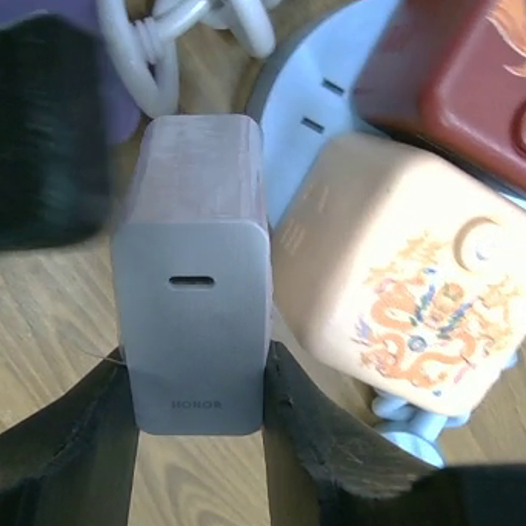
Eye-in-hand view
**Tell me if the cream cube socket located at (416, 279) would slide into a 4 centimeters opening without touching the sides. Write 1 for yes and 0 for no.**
0

